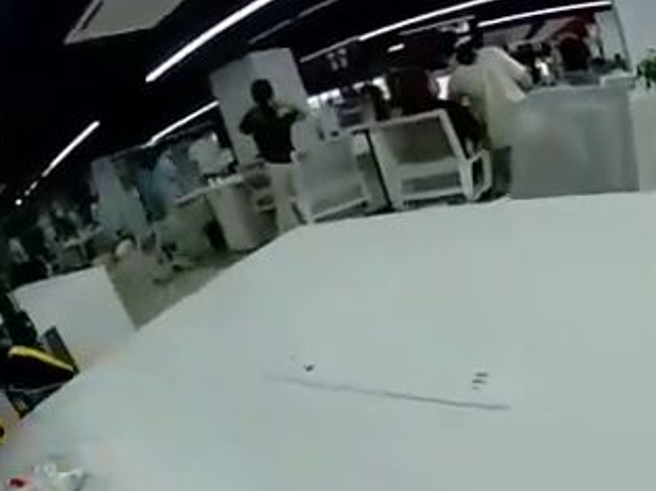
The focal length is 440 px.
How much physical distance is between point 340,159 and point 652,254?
2.89 meters

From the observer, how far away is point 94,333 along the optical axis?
1.96 m

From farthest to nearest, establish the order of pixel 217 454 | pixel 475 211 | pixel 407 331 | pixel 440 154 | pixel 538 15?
pixel 538 15, pixel 440 154, pixel 475 211, pixel 407 331, pixel 217 454

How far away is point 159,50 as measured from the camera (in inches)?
179.30

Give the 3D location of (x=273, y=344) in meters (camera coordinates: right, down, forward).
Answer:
(-0.074, 0.133, 0.584)

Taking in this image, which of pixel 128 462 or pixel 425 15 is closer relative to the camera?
pixel 128 462

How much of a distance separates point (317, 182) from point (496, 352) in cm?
280.4

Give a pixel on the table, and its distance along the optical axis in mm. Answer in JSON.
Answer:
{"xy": [640, 308], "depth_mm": 378}

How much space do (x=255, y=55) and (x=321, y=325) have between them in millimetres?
6015

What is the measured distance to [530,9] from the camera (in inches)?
191.27

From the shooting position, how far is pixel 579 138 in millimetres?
1256

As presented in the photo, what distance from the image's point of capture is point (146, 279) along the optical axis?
460.4 cm

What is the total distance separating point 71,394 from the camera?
0.64 meters

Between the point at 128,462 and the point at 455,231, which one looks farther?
the point at 455,231

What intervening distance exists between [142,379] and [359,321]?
13.56 inches

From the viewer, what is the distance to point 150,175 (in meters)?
5.05

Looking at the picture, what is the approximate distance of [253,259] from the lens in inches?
42.39

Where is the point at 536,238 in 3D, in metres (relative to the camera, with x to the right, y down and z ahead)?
(0.327, -0.020, 0.641)
